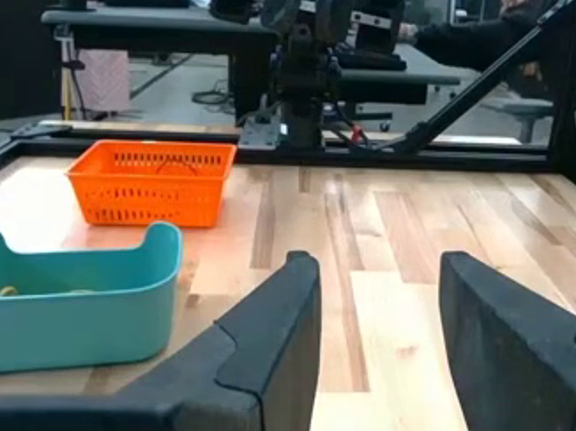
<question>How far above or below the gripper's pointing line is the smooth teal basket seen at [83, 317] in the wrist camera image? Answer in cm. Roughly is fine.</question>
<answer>down by 14</answer>
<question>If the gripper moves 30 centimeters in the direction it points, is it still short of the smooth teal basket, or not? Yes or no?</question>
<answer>No</answer>
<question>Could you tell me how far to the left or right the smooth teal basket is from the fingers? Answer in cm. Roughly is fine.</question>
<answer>left by 15</answer>
